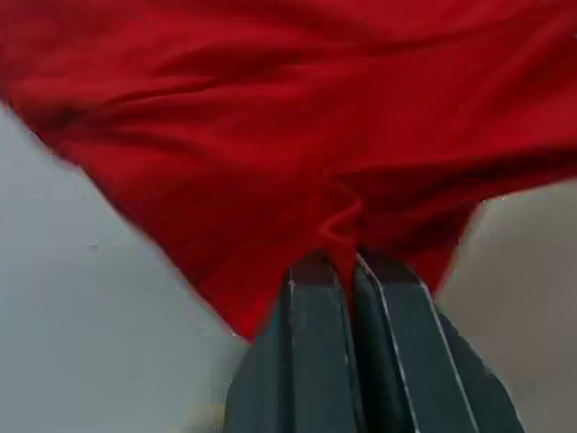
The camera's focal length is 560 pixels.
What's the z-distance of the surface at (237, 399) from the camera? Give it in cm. About 6 cm.
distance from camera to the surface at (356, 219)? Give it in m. About 0.10 m from the camera.
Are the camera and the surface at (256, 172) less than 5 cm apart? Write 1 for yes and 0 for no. 0
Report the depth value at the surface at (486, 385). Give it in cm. I'd estimate 7 cm.
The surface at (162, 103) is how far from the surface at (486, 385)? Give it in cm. About 9 cm apart.
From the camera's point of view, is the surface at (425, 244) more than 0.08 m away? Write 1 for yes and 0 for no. 1
